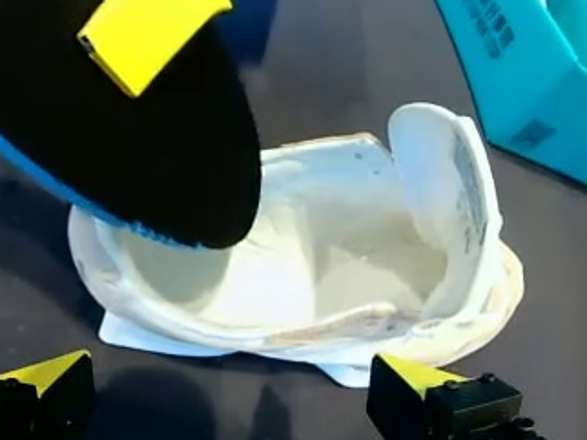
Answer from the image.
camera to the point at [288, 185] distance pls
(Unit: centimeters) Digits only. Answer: 19
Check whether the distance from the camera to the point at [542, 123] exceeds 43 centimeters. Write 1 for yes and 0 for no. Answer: 0
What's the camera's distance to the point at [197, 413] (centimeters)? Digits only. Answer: 20
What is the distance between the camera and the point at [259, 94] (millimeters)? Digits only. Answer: 300
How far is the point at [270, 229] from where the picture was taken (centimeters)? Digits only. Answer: 20
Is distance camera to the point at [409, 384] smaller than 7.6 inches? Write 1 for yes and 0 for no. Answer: 1
